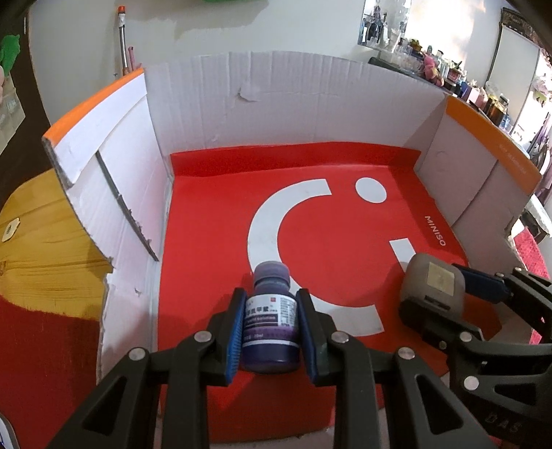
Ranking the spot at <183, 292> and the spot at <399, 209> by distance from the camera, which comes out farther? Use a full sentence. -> In this photo, of the spot at <183, 292> and the spot at <399, 209>, the more distant one is the spot at <399, 209>.
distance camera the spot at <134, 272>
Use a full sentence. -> By my estimate, the spot at <134, 272> is 4.2 inches from the camera.
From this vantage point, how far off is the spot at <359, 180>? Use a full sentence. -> The camera sees the spot at <359, 180> at a depth of 7.9 inches.
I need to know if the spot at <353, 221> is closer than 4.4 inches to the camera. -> no
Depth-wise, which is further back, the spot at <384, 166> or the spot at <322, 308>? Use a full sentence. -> Comparing how far the spot at <384, 166> and the spot at <322, 308> are from the camera, the farther is the spot at <384, 166>.
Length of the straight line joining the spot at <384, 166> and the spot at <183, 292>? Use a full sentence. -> The Euclidean distance from the spot at <384, 166> to the spot at <183, 292> measures 8.8 inches.
